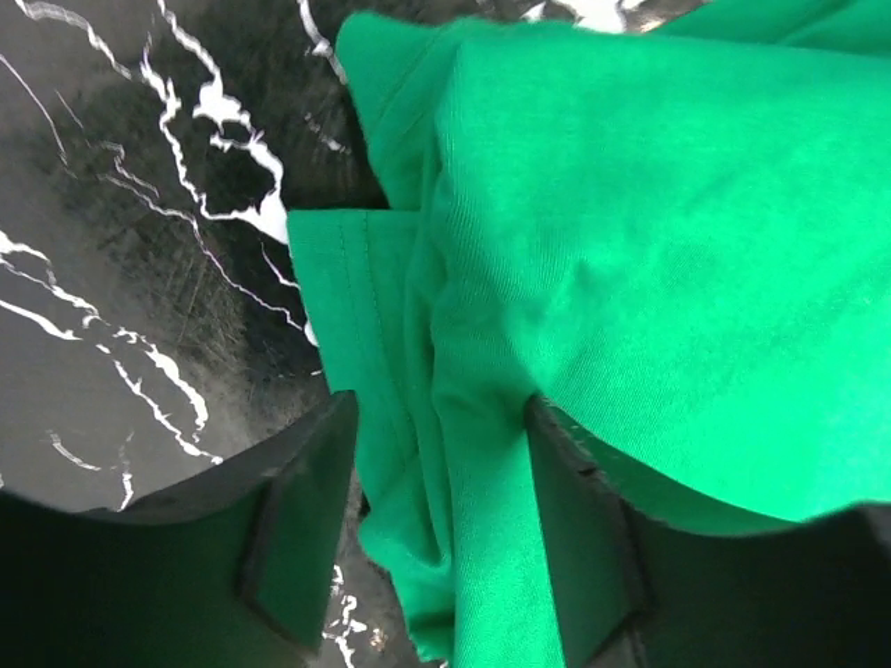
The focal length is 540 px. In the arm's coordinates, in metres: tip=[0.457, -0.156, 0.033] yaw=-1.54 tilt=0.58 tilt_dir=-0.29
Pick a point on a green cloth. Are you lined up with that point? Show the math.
Green cloth: pixel (635, 228)
Going straight down, the gripper lands at: (440, 409)
Offset right in the picture ~ 0.050 m
Offset up in the picture ~ 0.049 m
Picture right, in the arm's axes = (cos(yaw), sin(yaw)) = (cos(-1.54), sin(-1.54)) = (0.031, -1.000)
Picture up, in the arm's axes = (-sin(yaw), cos(yaw)) = (1.000, 0.031)
Move = offset right * picture right + offset up * picture up = 0.050 * (0.031, -1.000) + 0.049 * (1.000, 0.031) = (0.051, -0.048) m
New position = tip + move = (0.457, -0.156) + (0.051, -0.048) = (0.508, -0.204) m
Distance to move = sqrt(0.051**2 + (-0.048)**2) = 0.070 m
Lined up (within 0.02 m)? 0.070 >= 0.02, so no
